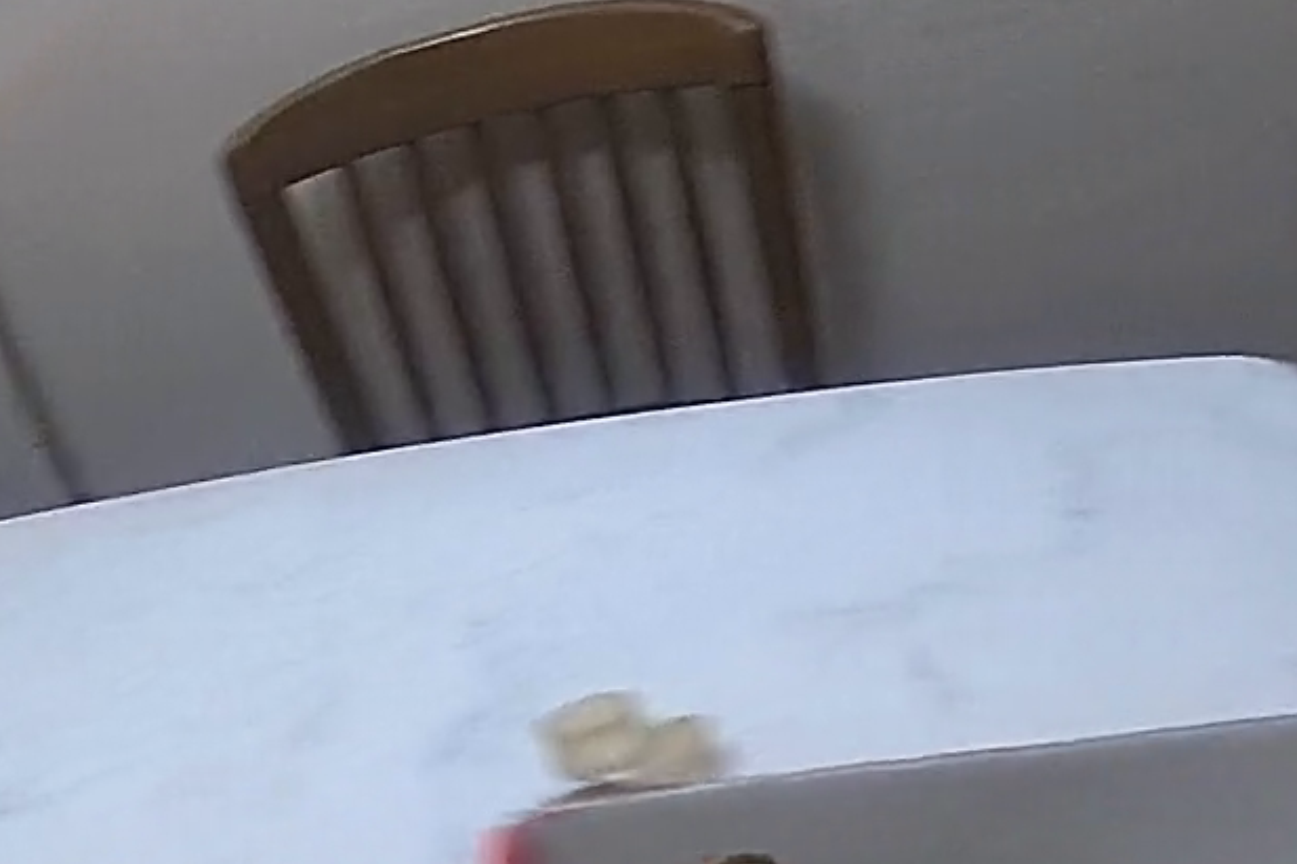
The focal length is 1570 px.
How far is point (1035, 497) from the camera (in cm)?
57.3
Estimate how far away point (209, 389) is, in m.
1.437
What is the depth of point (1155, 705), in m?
0.474
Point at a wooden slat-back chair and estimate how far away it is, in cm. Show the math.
Pixel: (530, 217)
Edges: (261, 264), (793, 180)
Size in the image = √((793 - 261)² + (264 - 180)²) = 539 px
Real size ≈ 43.9 cm
Depth = focal length × real size / size in the image = 1570 × 43.9 / 539 = 127.9 cm
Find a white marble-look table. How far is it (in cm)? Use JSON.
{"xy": [320, 595], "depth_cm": 62.6}
